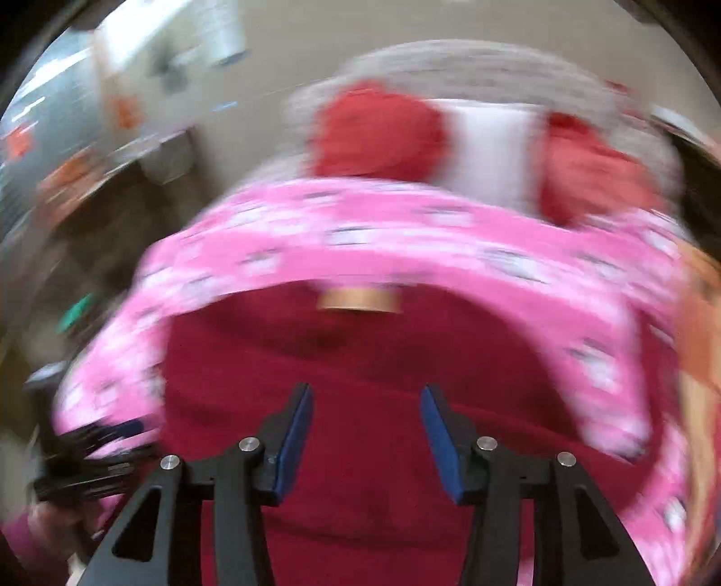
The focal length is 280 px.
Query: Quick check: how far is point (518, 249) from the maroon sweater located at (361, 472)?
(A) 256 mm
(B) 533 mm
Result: (A) 256 mm
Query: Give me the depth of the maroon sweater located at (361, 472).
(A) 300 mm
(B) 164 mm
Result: (B) 164 mm
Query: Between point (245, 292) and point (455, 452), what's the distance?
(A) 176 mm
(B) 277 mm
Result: (B) 277 mm
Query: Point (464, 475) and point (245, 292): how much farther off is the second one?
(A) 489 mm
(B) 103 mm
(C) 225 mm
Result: (C) 225 mm
